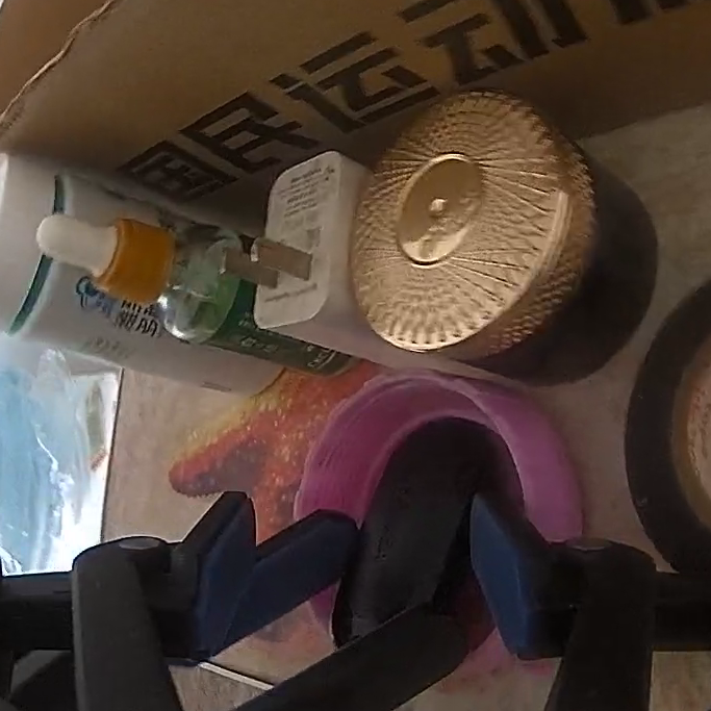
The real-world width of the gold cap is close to 54 millimeters.
